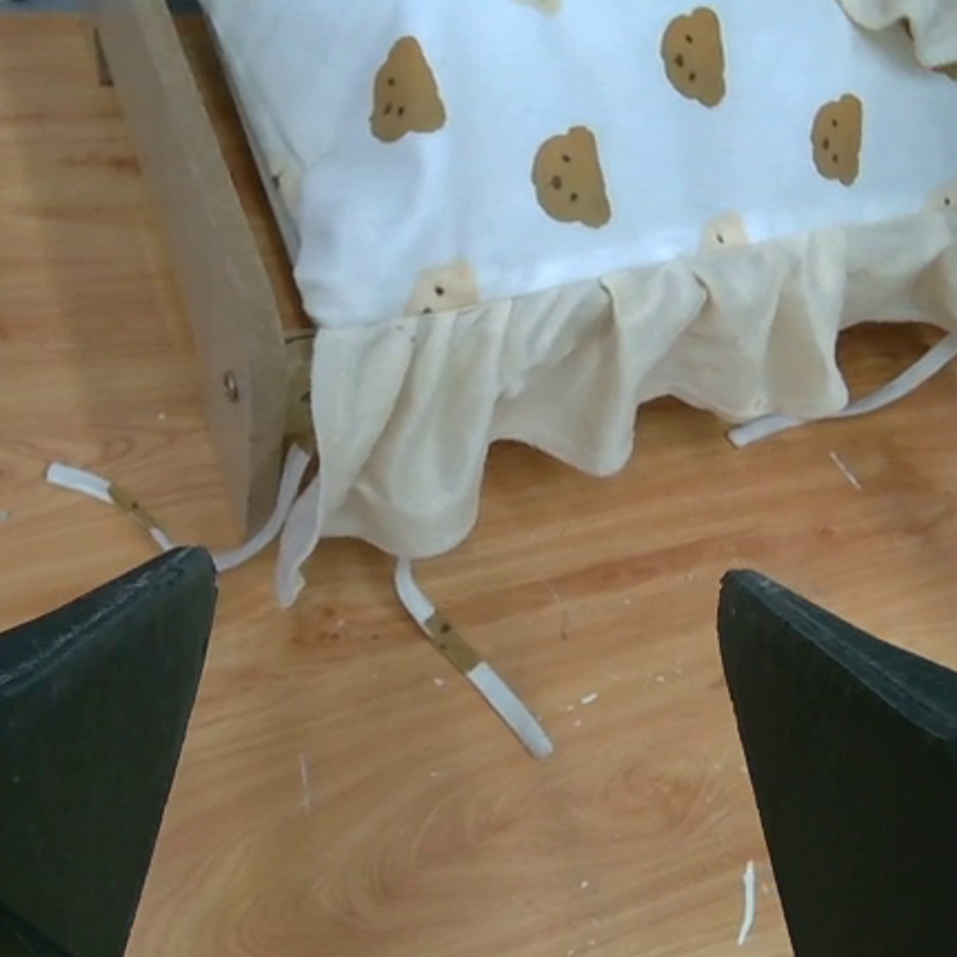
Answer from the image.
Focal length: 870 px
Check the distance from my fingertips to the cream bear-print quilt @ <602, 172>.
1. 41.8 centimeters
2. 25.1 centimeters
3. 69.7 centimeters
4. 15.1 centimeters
2.

